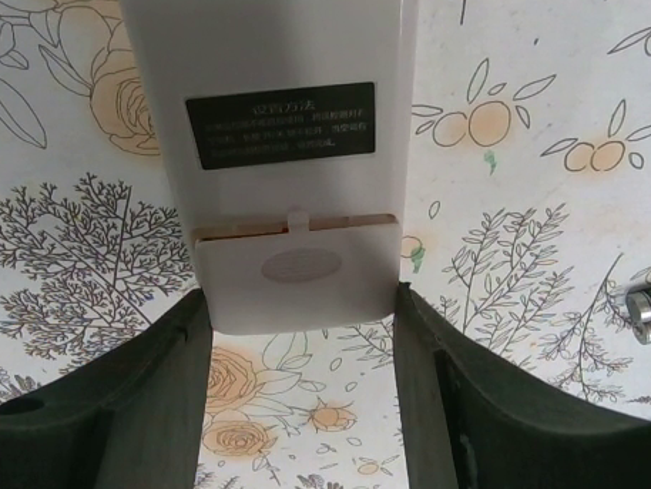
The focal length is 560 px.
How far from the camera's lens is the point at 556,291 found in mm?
185

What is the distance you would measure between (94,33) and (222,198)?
44 mm

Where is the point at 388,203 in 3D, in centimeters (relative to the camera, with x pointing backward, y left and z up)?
(-12.8, -1.4, 0.9)

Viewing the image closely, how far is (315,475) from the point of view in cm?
25.1

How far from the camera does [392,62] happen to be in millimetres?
105

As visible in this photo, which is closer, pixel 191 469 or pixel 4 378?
pixel 191 469

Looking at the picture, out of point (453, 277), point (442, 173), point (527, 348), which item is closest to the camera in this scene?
point (442, 173)

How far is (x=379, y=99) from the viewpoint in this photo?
110mm

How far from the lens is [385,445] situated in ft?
0.786

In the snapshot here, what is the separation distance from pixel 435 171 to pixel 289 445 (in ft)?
0.455

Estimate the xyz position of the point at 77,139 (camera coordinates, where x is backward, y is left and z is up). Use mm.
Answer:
(-130, 59, 25)

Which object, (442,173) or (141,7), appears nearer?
(141,7)

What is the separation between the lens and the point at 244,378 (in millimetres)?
198

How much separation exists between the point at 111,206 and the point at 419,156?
0.265 ft

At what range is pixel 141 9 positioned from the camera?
0.092 metres

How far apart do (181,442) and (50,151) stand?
3.01 inches

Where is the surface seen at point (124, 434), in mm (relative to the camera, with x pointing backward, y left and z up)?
(-72, 26, -25)

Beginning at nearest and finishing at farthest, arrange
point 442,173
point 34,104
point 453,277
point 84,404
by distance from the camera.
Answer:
point 84,404 → point 34,104 → point 442,173 → point 453,277

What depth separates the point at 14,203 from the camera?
14.0 centimetres

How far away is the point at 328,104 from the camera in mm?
109

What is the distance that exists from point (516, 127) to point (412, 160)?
0.089ft

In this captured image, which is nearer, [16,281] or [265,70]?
[265,70]

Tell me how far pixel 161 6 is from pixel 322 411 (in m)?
0.165
